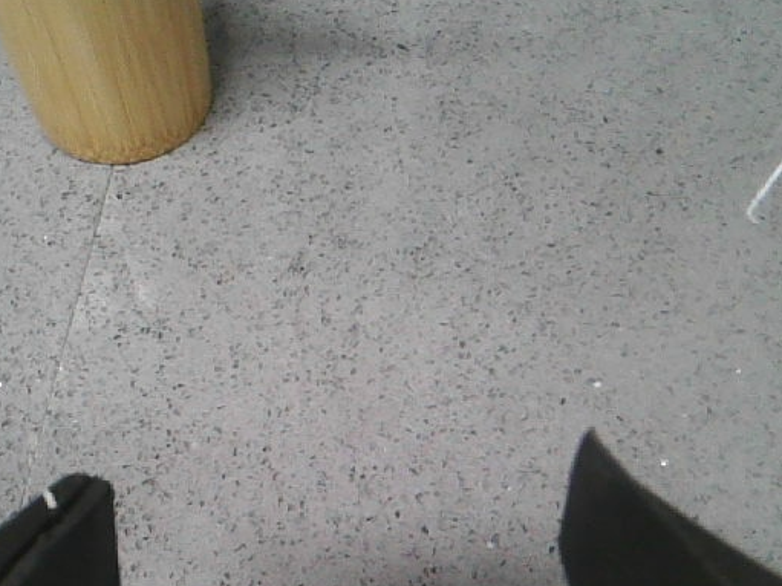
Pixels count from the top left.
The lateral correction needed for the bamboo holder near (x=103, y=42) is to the left.
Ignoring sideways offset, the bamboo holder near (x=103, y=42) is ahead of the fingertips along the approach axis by 7.5 inches.
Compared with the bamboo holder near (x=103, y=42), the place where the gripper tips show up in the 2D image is lower.
